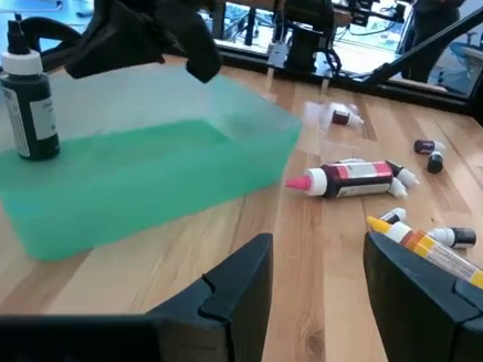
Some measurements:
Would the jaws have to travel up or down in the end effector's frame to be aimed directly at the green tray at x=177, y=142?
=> It's down.
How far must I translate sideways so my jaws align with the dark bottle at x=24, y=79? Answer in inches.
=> I'd say 9.2 in left.
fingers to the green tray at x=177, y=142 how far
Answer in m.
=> I estimate 0.348 m.
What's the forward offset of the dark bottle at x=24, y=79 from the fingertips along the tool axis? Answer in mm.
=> Roughly 214 mm.
